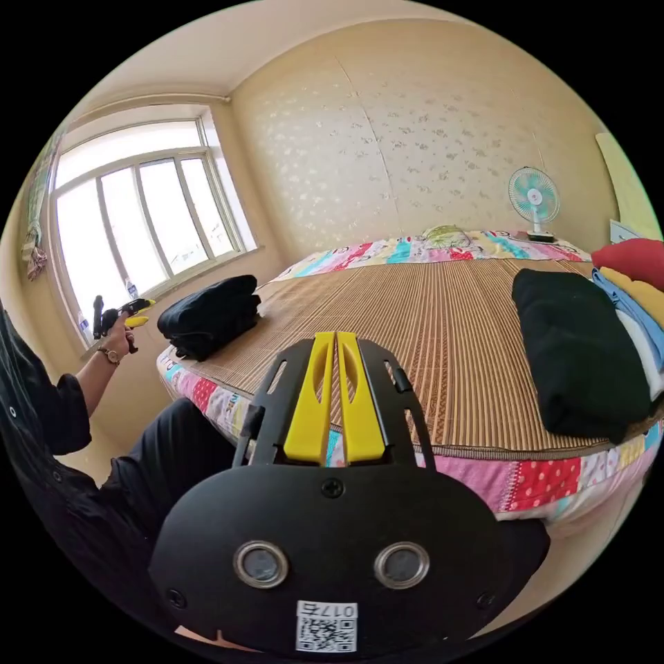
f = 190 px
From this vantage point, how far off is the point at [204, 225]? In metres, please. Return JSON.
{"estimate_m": 1.448}
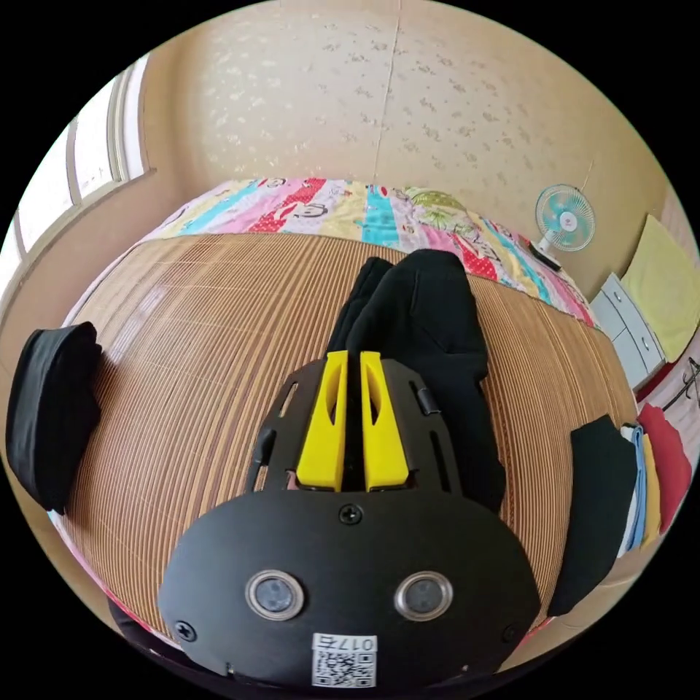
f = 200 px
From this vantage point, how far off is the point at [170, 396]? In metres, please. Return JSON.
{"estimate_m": 0.208}
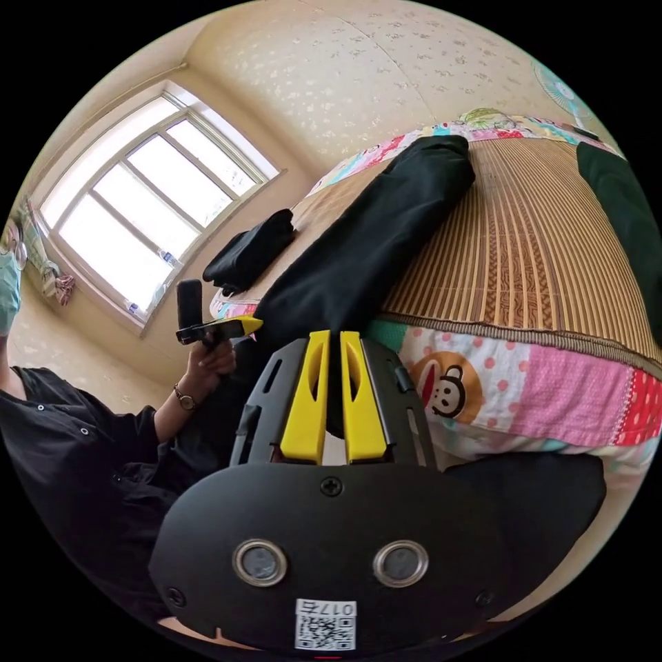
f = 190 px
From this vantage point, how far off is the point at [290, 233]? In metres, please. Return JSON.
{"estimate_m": 0.642}
